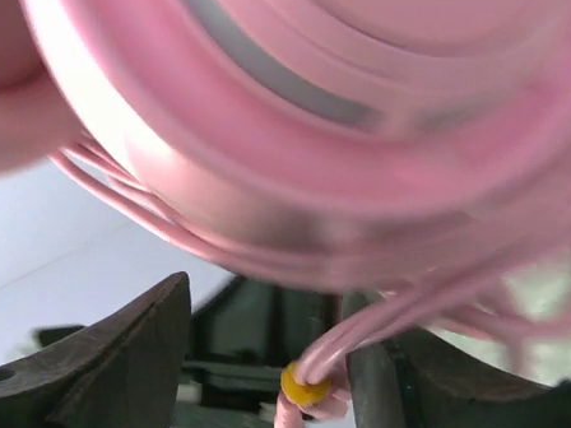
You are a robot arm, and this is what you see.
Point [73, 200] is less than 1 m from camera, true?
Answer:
yes
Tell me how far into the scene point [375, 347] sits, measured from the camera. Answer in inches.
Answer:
4.0 in
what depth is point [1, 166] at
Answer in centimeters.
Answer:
12.6 cm
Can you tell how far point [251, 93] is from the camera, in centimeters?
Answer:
7.9 cm
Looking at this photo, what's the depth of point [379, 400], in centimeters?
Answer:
9.9 cm
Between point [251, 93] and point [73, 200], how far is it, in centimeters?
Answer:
76.9 cm
